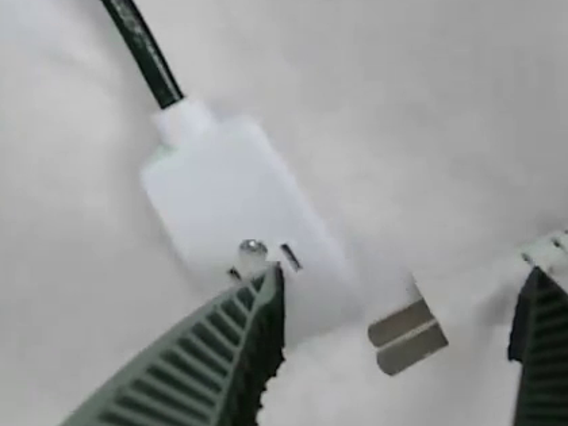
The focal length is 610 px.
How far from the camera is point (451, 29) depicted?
4.99 inches

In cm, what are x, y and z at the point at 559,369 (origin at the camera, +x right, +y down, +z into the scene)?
(4.3, 2.4, 9.4)

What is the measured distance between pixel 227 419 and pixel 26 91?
0.299 ft

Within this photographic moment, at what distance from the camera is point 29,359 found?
0.553 feet

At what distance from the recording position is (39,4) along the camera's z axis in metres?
0.13

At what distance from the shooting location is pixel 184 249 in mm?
150

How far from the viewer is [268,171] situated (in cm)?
14.0

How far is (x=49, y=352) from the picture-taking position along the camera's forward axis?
167mm

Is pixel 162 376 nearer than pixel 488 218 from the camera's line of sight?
Yes

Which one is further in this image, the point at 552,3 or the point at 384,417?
the point at 384,417

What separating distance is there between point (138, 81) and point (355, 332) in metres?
0.08

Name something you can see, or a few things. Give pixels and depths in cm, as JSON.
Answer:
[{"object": "white socket", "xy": [231, 200], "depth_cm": 14.4}]

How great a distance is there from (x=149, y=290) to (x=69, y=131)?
4.3 cm

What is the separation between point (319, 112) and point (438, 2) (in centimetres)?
3.5

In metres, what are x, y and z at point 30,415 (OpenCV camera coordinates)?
(-0.069, 0.055, 0.176)

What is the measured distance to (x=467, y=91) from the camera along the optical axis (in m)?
0.13

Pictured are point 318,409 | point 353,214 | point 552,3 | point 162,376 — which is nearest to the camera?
point 162,376

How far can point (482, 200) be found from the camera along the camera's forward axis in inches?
5.50
